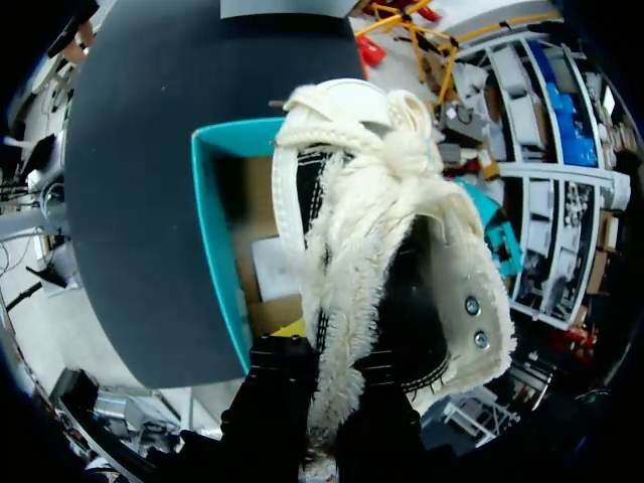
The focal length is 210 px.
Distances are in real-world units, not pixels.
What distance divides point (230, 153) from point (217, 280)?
0.179m

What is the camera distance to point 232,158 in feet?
0.997

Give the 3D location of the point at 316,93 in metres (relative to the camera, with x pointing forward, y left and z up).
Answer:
(0.078, 0.002, 0.063)

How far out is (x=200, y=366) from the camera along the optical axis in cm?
34.1

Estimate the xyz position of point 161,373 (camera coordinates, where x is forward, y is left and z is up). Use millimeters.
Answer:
(304, 362, -308)

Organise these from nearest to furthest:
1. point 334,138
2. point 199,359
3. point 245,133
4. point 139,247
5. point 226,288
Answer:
1. point 334,138
2. point 245,133
3. point 226,288
4. point 139,247
5. point 199,359

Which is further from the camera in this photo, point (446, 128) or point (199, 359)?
point (446, 128)

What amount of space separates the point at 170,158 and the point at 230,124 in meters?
0.195

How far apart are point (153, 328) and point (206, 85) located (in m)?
0.463

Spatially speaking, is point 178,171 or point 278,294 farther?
point 278,294

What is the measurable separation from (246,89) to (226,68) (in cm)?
6.3

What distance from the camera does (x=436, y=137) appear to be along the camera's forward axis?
1158 mm

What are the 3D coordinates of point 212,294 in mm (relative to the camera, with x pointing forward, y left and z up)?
(334, 192, -100)

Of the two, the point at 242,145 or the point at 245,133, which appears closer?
the point at 245,133

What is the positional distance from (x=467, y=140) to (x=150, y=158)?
1.700 m

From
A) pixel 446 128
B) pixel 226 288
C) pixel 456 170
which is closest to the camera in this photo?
pixel 226 288

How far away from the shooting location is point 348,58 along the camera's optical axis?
1.120 ft

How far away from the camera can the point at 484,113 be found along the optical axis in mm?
1193

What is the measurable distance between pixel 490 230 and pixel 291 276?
53.45 inches

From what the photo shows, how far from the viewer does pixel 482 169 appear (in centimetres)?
117.3

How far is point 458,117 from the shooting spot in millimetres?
1080

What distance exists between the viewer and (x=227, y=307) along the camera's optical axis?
0.691ft

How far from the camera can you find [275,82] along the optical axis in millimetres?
304
